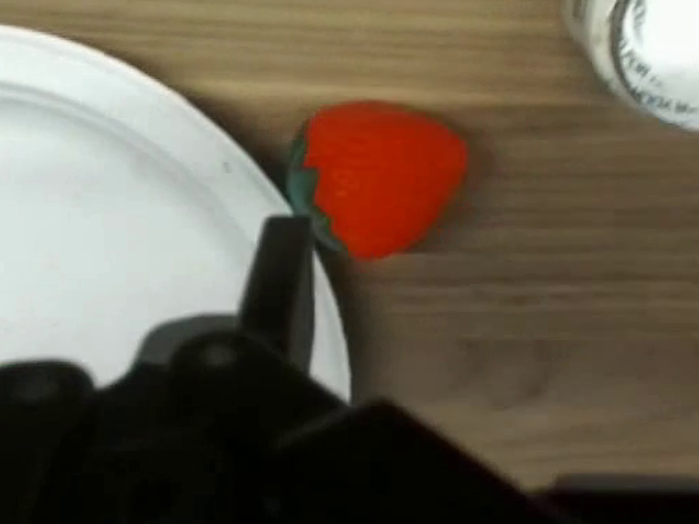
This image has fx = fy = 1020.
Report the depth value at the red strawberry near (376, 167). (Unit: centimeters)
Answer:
26.7 centimeters
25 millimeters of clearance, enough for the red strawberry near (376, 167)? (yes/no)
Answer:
No
